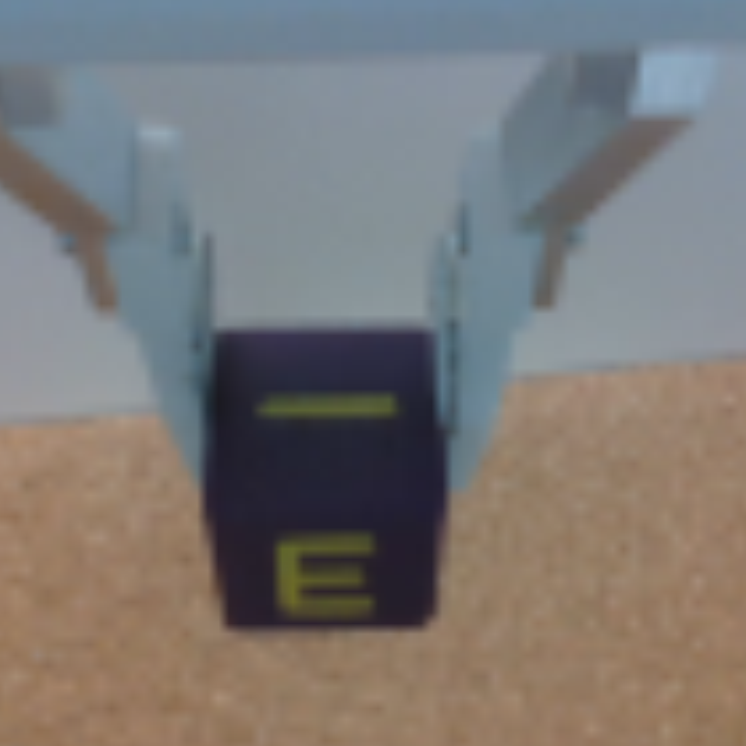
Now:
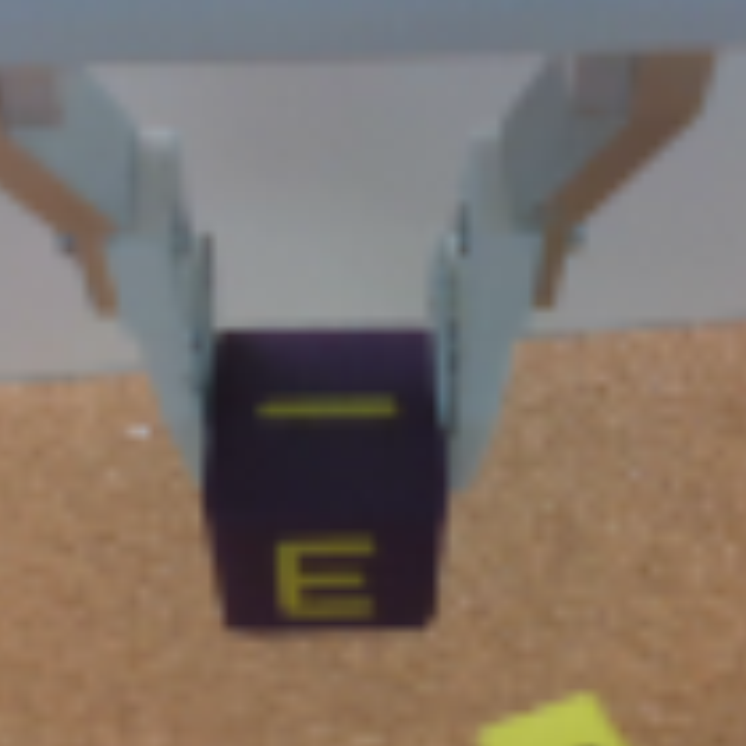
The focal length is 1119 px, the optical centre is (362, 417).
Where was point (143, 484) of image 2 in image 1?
hidden
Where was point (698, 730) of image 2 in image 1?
out of view
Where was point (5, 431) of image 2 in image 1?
hidden
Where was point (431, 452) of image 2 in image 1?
moved
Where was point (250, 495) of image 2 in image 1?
moved
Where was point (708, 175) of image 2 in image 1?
out of view
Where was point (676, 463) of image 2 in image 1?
out of view
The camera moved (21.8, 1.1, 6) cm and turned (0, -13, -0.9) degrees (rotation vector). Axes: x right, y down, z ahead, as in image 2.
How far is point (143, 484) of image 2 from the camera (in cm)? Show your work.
Same point in image 1: hidden, so can't triangulate
Depth: about 43.5 cm
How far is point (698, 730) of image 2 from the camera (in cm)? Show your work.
Same point in image 1: out of view, so can't triangulate
Depth: about 34.6 cm
